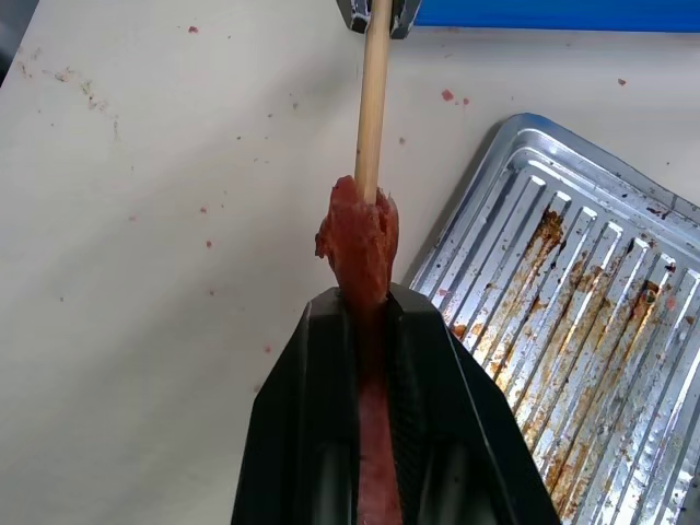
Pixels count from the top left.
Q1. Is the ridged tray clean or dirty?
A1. The tray is dirty, with brownish residue stuck along its ridges.

Q2. What distance separates the spot at column 426, row 111 from the camera, in inches? Return JSON.
A2. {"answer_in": 7.1}

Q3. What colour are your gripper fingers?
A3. My gripper fingers are black.

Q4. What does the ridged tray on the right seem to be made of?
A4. It seems to be made of thin, shiny metal, like aluminium foil.

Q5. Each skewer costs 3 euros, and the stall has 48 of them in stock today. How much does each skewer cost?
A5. Each skewer costs 3 euros.

